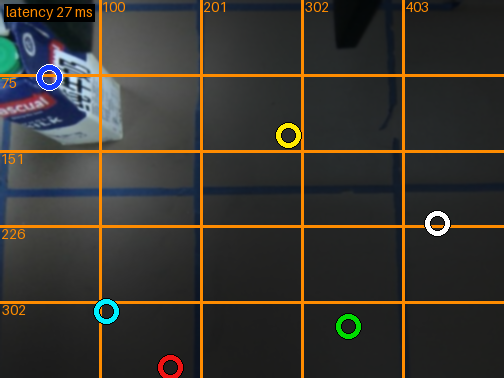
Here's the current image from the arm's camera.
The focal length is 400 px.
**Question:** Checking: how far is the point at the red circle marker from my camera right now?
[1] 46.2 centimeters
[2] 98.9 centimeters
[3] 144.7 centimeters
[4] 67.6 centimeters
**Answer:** 1

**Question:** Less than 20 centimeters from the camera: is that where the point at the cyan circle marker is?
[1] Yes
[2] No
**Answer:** 2

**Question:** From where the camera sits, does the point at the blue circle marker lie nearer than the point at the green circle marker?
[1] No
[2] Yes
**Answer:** 2

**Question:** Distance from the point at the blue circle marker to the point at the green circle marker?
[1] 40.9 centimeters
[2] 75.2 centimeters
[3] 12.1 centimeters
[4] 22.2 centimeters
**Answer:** 1

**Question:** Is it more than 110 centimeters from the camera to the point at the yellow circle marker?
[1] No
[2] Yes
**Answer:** 1

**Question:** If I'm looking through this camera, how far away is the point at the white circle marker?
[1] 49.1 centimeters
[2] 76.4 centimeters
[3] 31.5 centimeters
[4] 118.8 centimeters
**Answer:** 1

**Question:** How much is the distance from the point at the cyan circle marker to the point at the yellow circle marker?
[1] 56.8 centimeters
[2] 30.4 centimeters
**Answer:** 2

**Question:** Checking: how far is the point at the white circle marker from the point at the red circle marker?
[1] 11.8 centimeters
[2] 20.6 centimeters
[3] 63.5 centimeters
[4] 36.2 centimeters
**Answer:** 4

